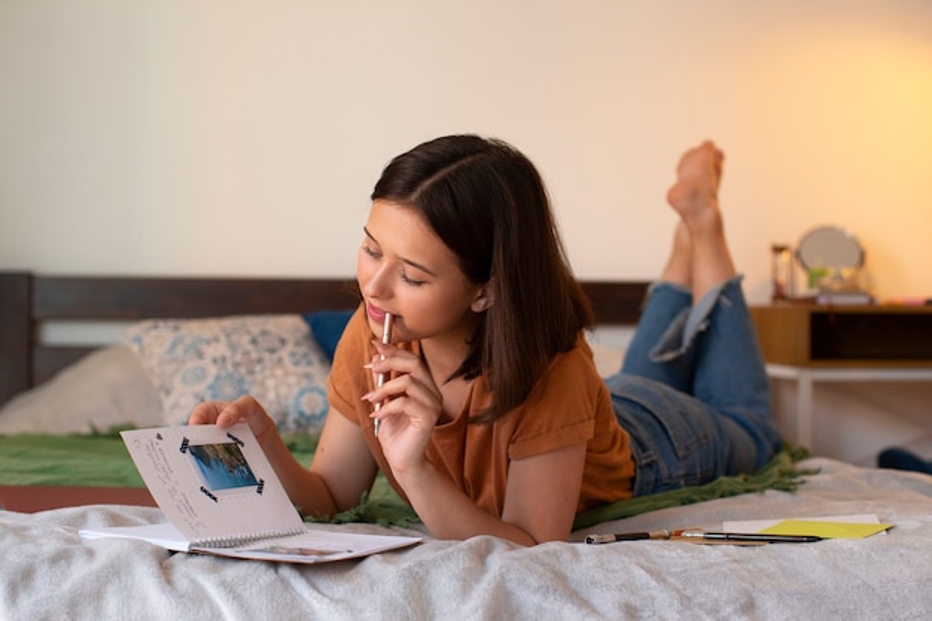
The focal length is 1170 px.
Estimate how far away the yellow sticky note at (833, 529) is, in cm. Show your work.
Endpoints: (767, 527), (882, 532)
Physical span: about 13.2 cm
Span in the image = sqrt((882 - 767)^2 + (532 - 527)^2) = 115 px
Depth = focal length * physical span / span in the image = 1170 * 13.2 / 115 = 134.3 cm
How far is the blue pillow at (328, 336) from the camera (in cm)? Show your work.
Endpoints: (329, 310), (329, 362)
Physical span: about 12.8 cm
Span in the image = 362 - 310 = 52 px
Depth = focal length * physical span / span in the image = 1170 * 12.8 / 52 = 288.0 cm
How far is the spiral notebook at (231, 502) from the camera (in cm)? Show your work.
Endpoints: (80, 531), (422, 540)
Physical span: about 36.1 cm
Span in the image = sqrt((422 - 80)^2 + (540 - 531)^2) = 342 px
Depth = focal length * physical span / span in the image = 1170 * 36.1 / 342 = 123.5 cm
